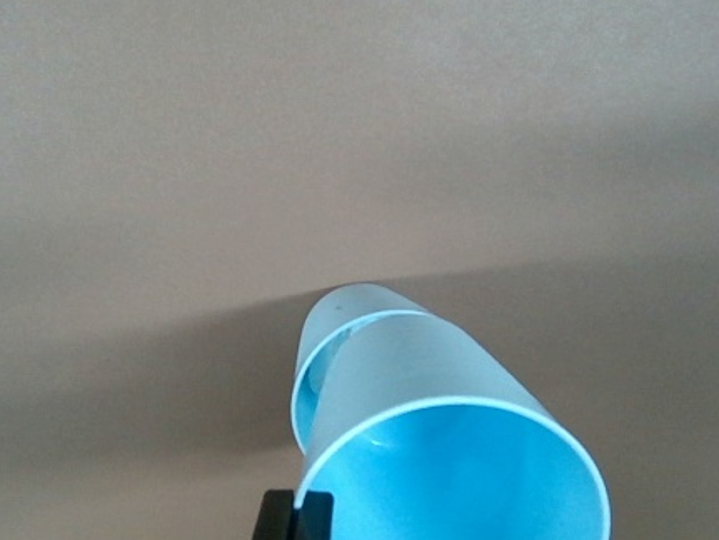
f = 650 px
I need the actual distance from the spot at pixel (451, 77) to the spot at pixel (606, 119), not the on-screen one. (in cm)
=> 7.8
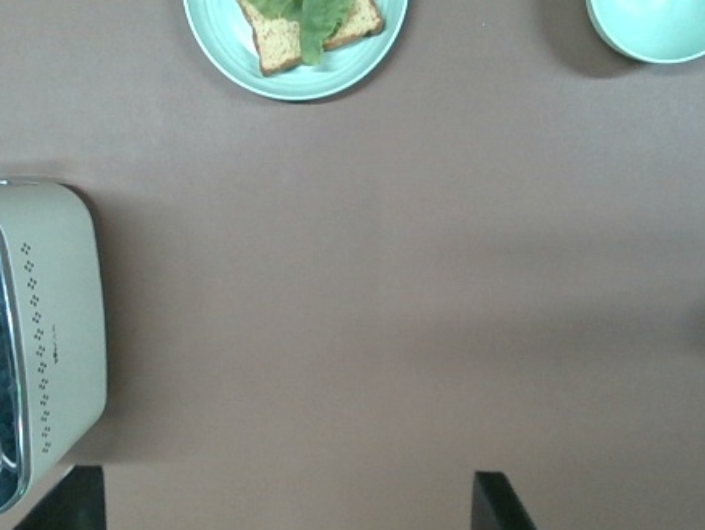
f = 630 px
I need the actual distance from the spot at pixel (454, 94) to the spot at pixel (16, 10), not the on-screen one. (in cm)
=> 41.4
